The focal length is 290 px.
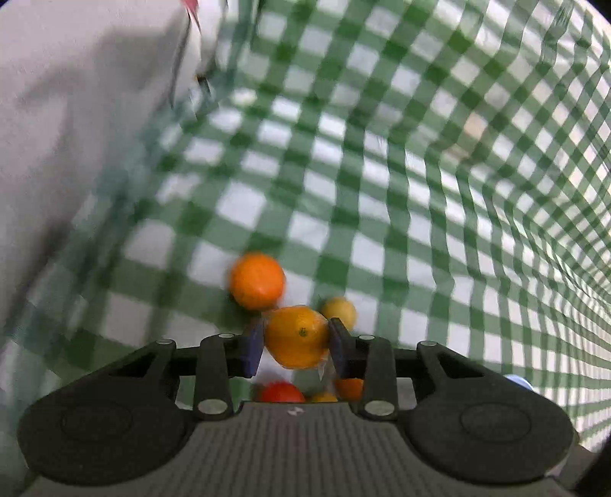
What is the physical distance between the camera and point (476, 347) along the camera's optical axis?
0.279 m

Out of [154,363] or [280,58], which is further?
[280,58]

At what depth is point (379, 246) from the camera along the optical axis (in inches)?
11.88

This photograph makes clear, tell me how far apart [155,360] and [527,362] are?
438 millimetres

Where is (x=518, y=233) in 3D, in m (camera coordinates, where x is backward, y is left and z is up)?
(-0.382, -0.371, 0.043)

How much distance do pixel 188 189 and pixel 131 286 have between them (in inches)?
4.36

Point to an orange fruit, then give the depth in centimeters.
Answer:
(297, 337), 13.3 centimeters

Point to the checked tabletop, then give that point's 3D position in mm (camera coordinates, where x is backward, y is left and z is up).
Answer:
(382, 191), at (-338, -103, 83)

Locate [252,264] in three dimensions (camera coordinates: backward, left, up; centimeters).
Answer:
(-22.9, 3.6, -0.4)

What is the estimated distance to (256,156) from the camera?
31.4 cm

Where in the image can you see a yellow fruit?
(340, 311)

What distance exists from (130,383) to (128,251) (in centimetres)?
19.3

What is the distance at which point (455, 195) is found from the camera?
1.220ft

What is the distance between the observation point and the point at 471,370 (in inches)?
2.89

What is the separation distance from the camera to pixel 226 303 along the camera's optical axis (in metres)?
0.236

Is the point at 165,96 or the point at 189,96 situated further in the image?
the point at 189,96

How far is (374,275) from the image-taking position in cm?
28.5

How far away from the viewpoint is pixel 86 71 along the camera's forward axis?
0.391ft

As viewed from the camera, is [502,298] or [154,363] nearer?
[154,363]

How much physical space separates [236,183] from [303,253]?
101mm
